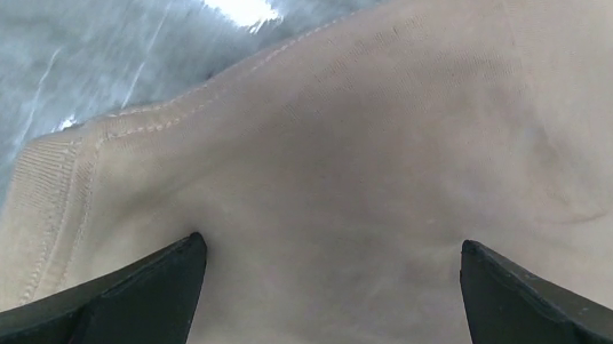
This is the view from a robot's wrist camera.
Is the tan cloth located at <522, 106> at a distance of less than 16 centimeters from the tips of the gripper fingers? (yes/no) yes
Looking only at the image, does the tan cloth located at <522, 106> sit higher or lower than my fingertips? higher
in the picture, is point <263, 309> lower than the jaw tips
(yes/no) yes
